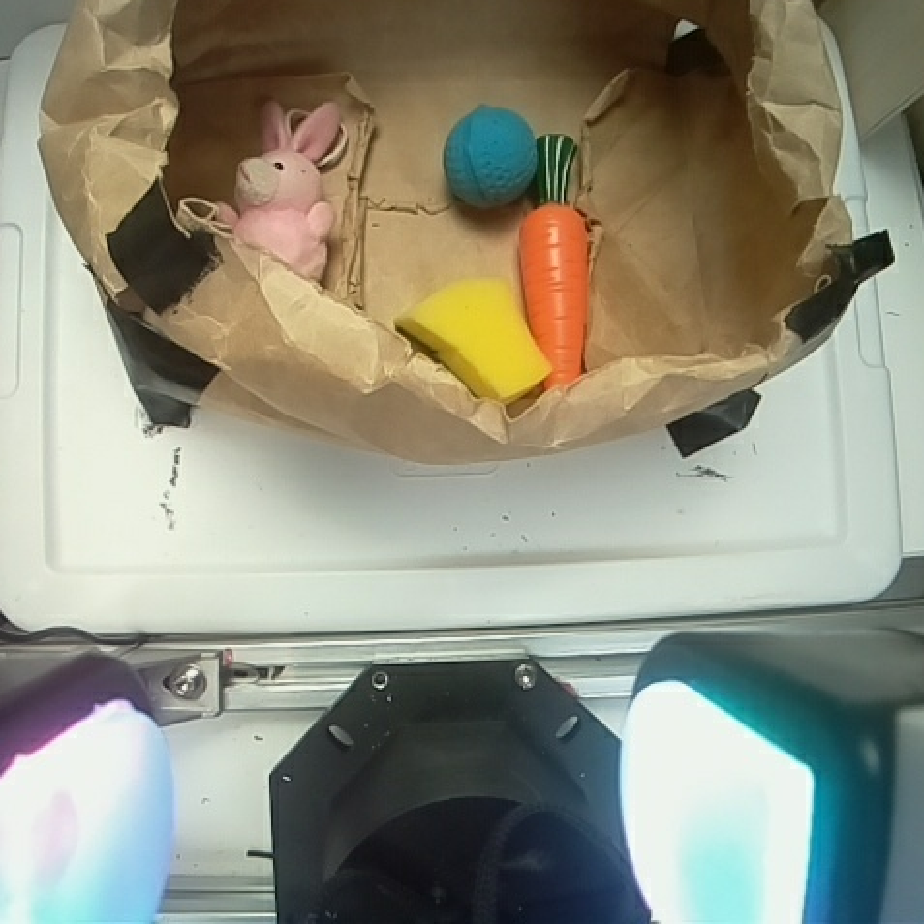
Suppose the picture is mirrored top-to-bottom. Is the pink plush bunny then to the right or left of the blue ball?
left

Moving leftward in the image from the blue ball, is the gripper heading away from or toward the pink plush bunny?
toward

